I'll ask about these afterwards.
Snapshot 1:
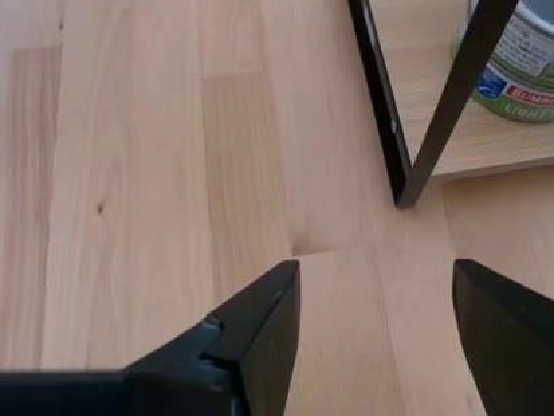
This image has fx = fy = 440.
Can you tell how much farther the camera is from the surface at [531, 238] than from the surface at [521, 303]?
169 mm
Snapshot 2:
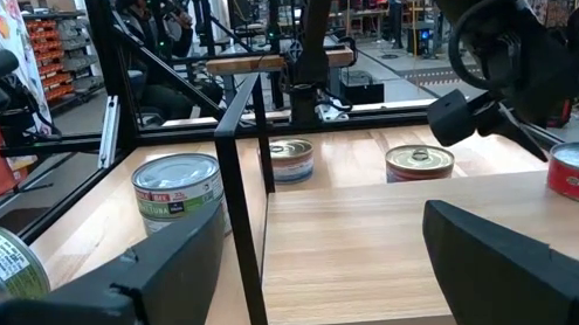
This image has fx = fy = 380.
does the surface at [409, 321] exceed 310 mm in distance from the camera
no
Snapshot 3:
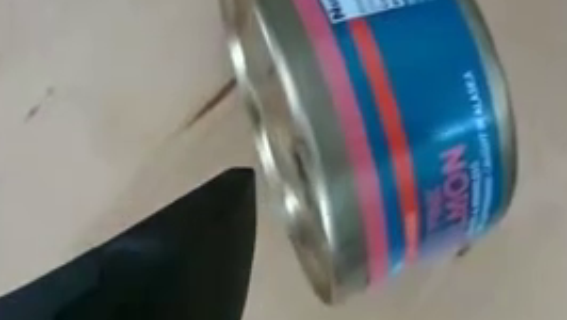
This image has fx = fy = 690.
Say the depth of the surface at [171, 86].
206 mm
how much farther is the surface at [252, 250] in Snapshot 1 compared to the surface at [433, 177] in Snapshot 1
39 mm
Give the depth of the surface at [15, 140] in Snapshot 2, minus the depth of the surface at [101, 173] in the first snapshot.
617 mm
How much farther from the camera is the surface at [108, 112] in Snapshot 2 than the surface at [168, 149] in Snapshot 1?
499 mm
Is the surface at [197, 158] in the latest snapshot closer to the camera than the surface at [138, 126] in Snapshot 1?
yes
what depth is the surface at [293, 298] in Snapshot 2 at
262 mm
